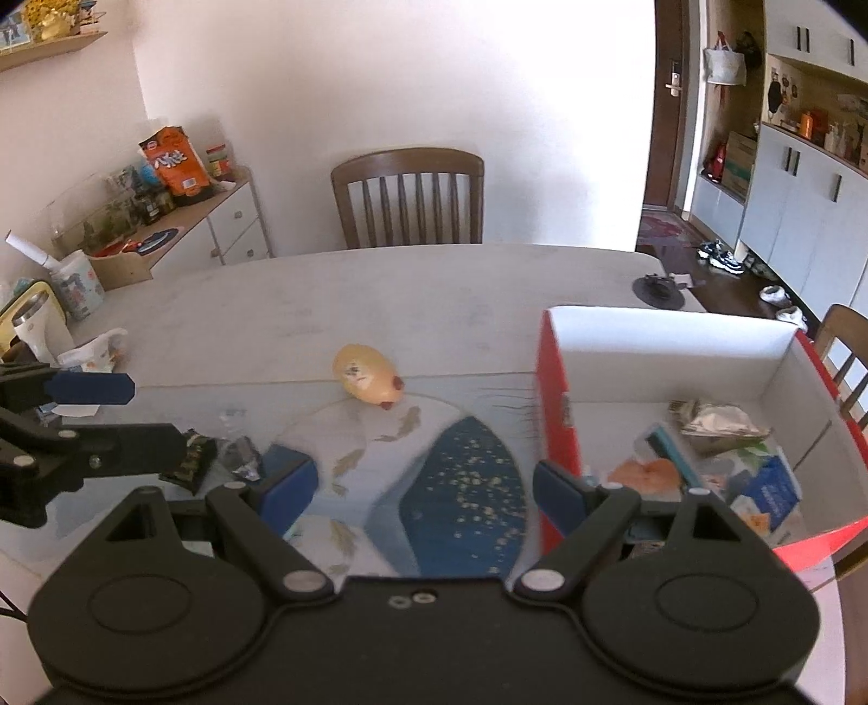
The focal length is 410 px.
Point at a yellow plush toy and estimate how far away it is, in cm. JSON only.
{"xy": [366, 373], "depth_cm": 36.7}
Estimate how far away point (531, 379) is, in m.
0.405
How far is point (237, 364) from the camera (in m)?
0.462
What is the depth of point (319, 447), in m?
0.362
